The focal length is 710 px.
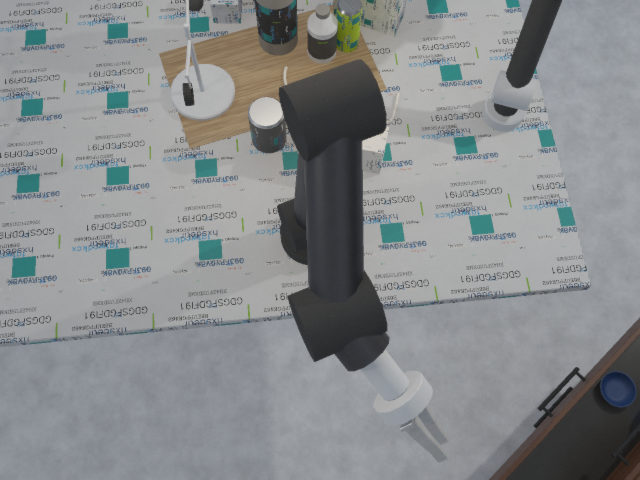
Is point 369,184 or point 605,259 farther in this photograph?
point 605,259

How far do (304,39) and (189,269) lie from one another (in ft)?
1.947

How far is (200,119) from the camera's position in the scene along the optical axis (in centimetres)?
151.3

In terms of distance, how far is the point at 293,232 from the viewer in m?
1.290

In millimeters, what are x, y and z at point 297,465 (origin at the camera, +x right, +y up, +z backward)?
(-64, -637, -2001)

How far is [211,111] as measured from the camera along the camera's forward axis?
1.514m

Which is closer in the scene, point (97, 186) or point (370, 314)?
point (370, 314)

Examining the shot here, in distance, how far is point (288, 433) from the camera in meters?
2.033

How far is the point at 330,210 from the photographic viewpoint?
871mm

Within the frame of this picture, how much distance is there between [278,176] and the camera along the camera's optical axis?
1477 millimetres

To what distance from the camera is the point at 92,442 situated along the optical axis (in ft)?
6.621

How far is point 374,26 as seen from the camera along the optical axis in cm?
160.0

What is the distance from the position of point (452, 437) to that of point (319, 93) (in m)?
1.464

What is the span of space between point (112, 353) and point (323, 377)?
2.078 ft

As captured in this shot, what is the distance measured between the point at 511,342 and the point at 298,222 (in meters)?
1.112

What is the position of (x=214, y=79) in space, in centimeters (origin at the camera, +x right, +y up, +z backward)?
(-23.0, 35.0, -154.3)

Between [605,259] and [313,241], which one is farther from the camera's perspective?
[605,259]

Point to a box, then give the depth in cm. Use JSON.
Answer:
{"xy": [226, 11], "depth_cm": 157.8}
